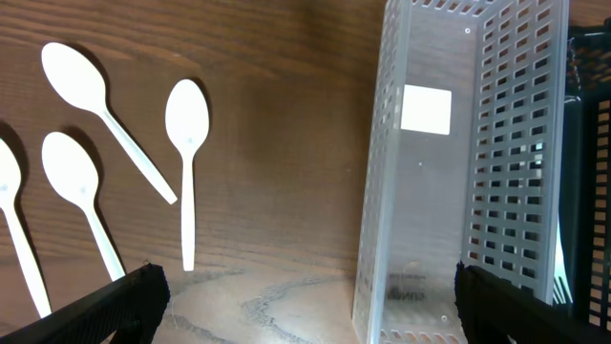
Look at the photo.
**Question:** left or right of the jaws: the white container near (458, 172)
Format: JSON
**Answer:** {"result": "right"}

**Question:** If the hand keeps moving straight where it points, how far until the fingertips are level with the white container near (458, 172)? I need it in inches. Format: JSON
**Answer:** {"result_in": 8.2}

